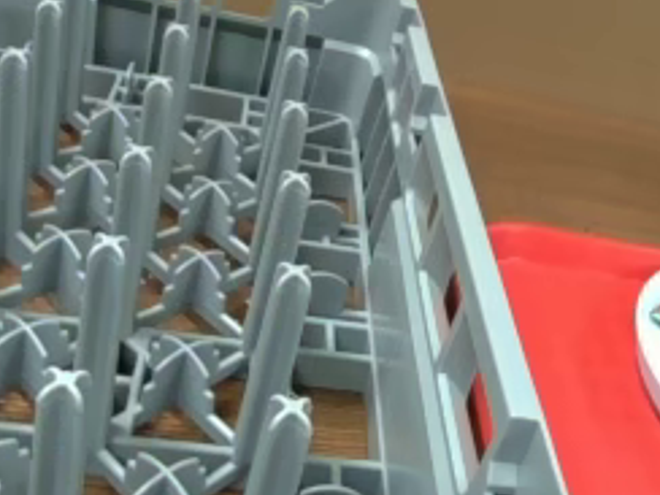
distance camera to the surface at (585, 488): 33.6cm
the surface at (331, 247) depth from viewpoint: 39.3cm
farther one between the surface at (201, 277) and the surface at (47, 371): the surface at (201, 277)
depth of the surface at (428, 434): 26.7cm
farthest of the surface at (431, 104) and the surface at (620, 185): the surface at (620, 185)
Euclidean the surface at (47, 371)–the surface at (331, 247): 14.0cm
